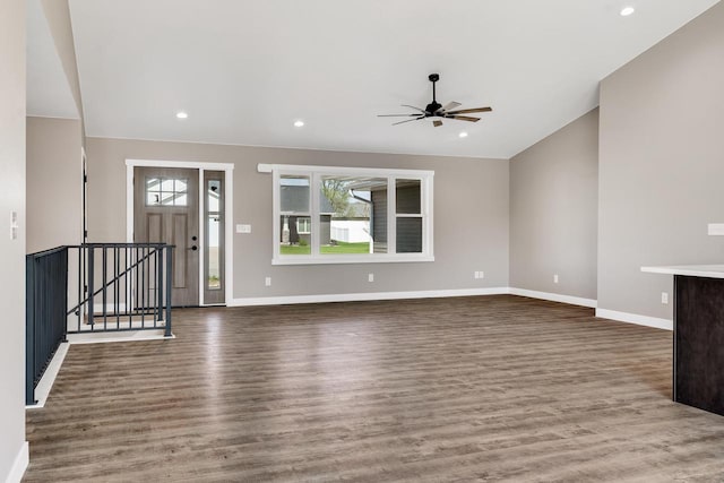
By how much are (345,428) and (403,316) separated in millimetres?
4164

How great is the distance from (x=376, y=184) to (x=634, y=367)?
212 inches

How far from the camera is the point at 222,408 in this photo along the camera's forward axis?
3.32m

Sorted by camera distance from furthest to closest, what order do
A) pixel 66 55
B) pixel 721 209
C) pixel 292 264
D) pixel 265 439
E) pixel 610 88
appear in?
pixel 292 264 > pixel 610 88 > pixel 721 209 > pixel 66 55 > pixel 265 439

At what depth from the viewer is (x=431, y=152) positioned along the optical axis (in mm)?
9000

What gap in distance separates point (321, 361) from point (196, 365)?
3.43 ft

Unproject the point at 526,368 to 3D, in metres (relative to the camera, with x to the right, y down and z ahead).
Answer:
(1.35, 1.04, 4.34)

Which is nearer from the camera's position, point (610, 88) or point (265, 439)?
point (265, 439)

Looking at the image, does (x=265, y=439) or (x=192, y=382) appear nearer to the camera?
(x=265, y=439)

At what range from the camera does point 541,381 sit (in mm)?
3936

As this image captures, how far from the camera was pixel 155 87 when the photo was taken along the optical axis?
6.20 m

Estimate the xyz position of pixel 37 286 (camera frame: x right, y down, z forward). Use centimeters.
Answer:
(-234, 33, 384)

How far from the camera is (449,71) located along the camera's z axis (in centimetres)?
624

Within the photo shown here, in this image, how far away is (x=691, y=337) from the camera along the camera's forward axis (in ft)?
11.1

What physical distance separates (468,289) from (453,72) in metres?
4.27

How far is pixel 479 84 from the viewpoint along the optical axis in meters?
6.61

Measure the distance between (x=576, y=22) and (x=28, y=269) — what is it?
5.41 metres

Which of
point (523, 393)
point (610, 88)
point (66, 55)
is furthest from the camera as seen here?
point (610, 88)

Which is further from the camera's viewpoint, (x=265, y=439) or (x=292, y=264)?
(x=292, y=264)

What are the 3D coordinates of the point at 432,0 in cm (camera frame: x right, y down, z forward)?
(66, -225, 496)

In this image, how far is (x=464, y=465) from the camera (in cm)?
251

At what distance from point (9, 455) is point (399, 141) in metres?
7.03

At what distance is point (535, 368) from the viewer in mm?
4344
